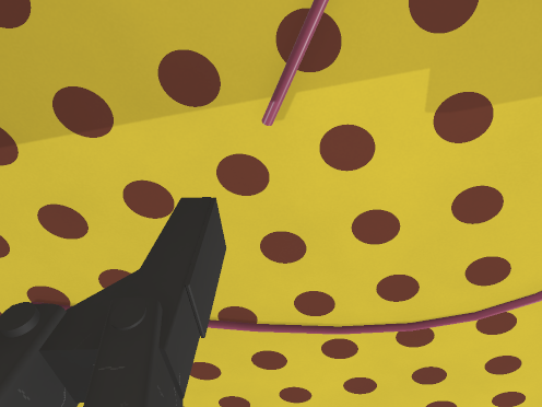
How far to go forward till I'm level with the spot at pixel column 416, row 83 in cm?
Approximately 3.7 cm.

